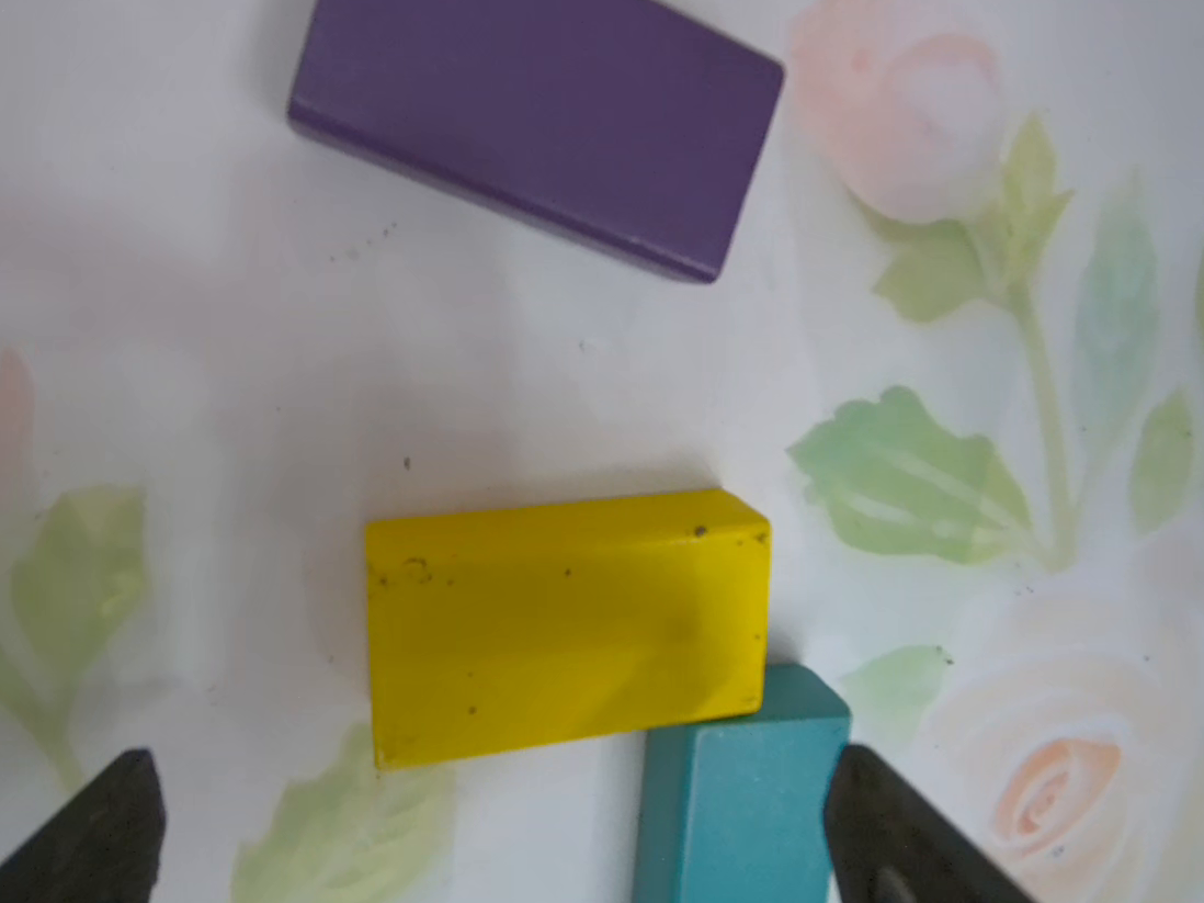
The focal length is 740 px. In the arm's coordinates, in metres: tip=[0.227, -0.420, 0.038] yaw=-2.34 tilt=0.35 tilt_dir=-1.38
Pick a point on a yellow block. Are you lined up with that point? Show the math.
Yellow block: pixel (569, 629)
Going straight down, the gripper lands at: (486, 727)
Offset right in the picture ≈ 0.013 m
Offset up in the picture ≈ 0.013 m
Picture right, in the arm's axes = (cos(yaw), sin(yaw)) = (cos(-2.34), sin(-2.34)) = (-0.696, -0.718)
Picture up, in the arm's axes = (-sin(yaw), cos(yaw)) = (0.718, -0.696)
Move = offset right × picture right + offset up × picture up = 0.013 × (-0.696, -0.718) + 0.013 × (0.718, -0.696) = (0.000, -0.018) m
New position = tip + move = (0.227, -0.420) + (0.000, -0.018) = (0.227, -0.438) m
Length of the move = √(0.000² + (-0.018)²) = 0.018 m
Lined up (within 0.02 m)? 0.018 < 0.02, so yes
